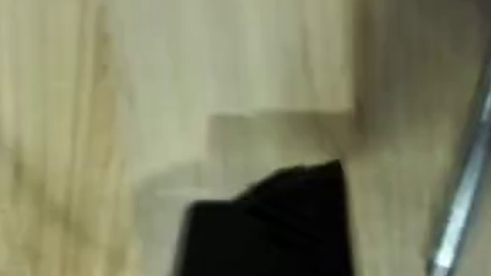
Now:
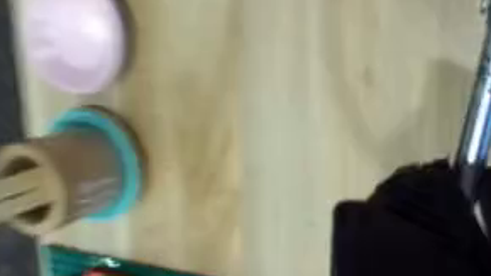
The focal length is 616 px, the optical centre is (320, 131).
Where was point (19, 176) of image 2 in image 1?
out of view
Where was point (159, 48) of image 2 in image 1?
out of view
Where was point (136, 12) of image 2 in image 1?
out of view
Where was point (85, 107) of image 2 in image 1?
out of view
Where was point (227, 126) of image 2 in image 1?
[112, 231]
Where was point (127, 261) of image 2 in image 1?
out of view
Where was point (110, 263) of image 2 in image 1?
out of view
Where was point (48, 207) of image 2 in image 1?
out of view
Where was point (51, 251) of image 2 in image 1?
out of view
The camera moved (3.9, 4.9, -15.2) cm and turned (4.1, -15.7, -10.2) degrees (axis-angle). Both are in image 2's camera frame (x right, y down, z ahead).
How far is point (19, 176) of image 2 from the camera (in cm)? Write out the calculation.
Match in image 1: out of view, so can't triangulate
Estimated depth ≈ 38.3 cm
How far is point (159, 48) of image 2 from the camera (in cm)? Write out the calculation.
Match in image 1: out of view, so can't triangulate
Estimated depth ≈ 39.6 cm
